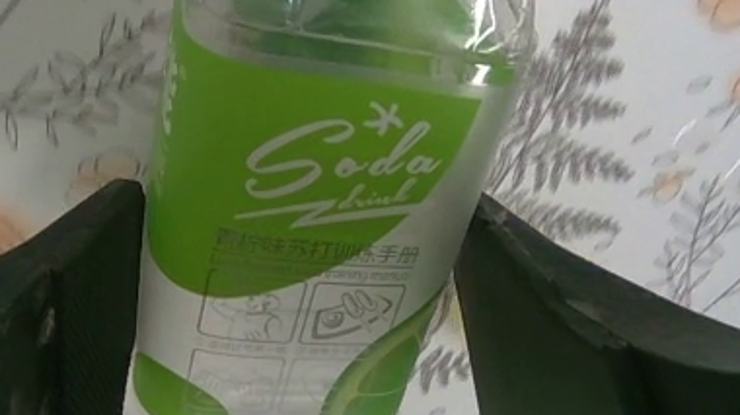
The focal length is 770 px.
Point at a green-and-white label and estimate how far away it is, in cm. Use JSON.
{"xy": [312, 203], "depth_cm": 11.3}
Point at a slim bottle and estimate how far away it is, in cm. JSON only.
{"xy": [351, 43], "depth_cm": 10.3}
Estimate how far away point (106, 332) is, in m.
0.112
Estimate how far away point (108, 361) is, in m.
0.113
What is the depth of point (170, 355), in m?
0.126
